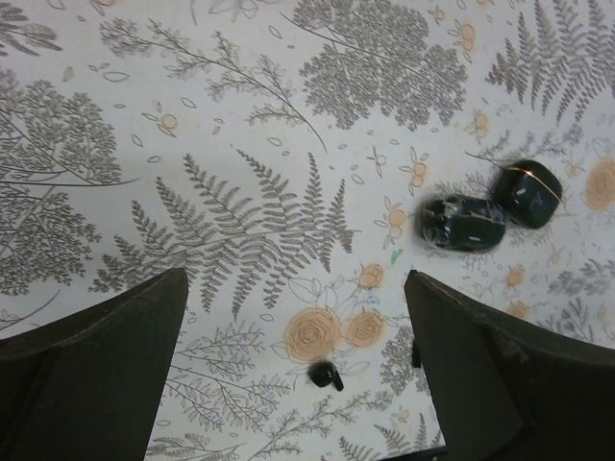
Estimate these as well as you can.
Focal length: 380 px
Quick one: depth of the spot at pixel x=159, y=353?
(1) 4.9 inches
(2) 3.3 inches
1
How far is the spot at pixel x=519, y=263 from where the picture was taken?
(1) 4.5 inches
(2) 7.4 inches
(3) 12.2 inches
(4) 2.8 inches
3
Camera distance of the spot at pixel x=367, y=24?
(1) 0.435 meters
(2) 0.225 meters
2
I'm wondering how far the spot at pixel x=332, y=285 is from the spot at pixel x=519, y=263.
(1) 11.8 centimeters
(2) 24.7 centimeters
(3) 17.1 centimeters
3
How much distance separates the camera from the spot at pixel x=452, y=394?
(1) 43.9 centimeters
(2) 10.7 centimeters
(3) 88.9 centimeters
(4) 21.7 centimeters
2
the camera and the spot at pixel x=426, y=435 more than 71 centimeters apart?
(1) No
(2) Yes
1
